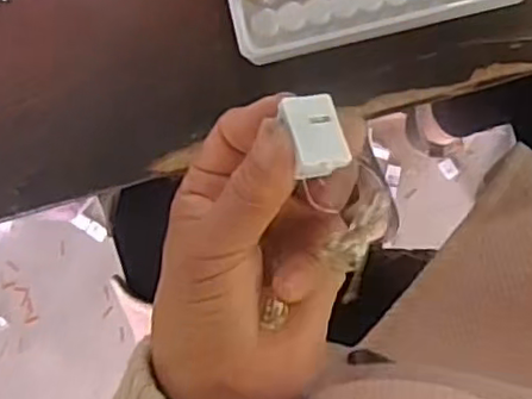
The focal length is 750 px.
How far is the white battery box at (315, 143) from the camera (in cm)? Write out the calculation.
Edge pixels: (303, 96), (327, 177)
True size ~ 2.9 cm
Size in pixels = sqrt((327 - 303)**2 + (177 - 96)**2) = 84 px
Distance from the camera = focal length * true size / size in pixels = 750 * 2.9 / 84 = 25.9 cm
